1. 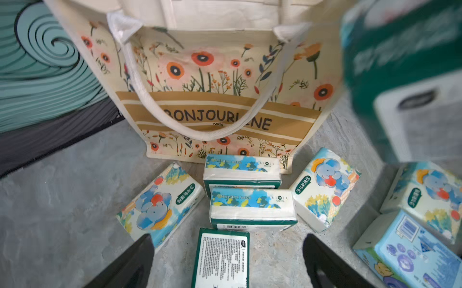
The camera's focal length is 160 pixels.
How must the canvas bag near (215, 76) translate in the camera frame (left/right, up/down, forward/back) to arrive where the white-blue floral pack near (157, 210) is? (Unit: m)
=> Left 0.110 meters, down 0.211 meters and forward 0.050 meters.
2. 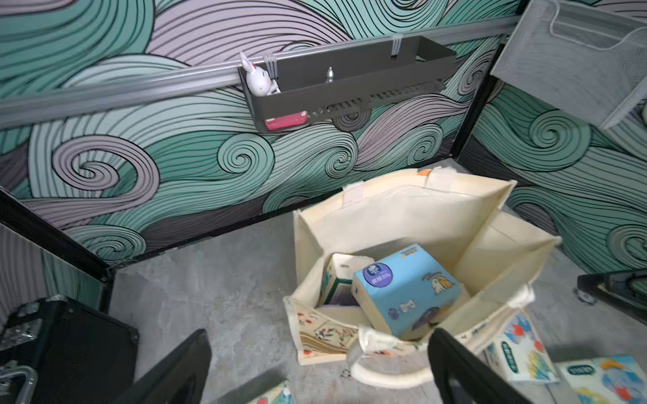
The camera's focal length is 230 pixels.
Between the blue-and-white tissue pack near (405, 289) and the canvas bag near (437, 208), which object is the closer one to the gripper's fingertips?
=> The blue-and-white tissue pack.
